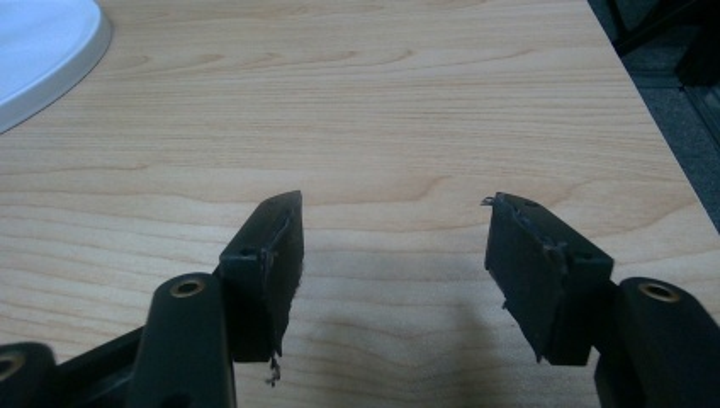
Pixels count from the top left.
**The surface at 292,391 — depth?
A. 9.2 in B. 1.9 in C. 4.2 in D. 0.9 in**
C

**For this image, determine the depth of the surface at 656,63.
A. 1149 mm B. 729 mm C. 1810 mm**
A

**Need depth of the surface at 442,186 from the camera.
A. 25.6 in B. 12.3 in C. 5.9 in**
C

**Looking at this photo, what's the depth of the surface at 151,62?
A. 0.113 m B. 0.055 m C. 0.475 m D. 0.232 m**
D

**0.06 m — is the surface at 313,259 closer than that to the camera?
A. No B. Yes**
A

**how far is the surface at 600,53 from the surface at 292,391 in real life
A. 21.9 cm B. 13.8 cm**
A

